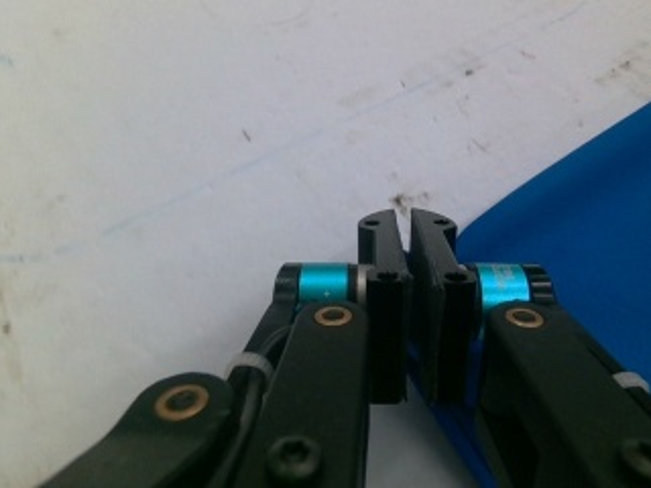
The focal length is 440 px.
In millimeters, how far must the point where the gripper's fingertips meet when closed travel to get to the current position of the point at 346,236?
29

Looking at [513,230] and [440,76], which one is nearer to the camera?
[513,230]

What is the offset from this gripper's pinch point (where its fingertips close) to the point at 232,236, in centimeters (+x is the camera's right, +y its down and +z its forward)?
(-4.7, -0.4, 2.4)

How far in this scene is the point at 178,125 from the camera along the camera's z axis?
0.158 m

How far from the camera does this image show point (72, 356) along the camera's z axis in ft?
0.380

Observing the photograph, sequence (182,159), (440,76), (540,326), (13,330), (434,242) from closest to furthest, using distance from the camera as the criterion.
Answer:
(540,326) < (434,242) < (13,330) < (182,159) < (440,76)

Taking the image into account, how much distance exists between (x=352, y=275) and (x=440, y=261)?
0.057ft

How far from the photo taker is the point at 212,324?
12.1 centimetres

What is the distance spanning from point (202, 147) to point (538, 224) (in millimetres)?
113

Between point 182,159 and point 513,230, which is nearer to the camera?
point 513,230

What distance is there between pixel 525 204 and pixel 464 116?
0.157 ft

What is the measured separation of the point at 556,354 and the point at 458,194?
9.0cm

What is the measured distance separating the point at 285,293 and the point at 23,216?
0.097 m

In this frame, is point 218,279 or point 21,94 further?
point 21,94

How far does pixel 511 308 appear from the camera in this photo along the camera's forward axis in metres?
0.074

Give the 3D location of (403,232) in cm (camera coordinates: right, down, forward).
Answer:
(2.3, -0.3, 12.8)

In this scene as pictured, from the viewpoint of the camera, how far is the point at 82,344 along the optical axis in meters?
0.117

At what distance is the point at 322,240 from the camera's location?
134mm

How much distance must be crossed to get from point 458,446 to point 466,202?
77 millimetres

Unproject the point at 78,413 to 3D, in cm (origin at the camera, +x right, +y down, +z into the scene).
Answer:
(-5.8, 4.0, 10.9)

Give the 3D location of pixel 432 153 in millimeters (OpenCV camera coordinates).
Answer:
(38, -32, 154)

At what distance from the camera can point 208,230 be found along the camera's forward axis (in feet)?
0.445

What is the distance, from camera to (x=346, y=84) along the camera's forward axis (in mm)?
172

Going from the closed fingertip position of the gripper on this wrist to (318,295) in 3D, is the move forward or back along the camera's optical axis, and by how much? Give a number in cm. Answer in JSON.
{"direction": "back", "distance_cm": 2.3}

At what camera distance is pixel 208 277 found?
128 mm

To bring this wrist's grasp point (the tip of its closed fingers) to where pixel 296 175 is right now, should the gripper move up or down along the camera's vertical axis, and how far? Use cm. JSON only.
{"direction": "up", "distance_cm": 2.4}

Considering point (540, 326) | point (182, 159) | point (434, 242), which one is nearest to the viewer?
point (540, 326)
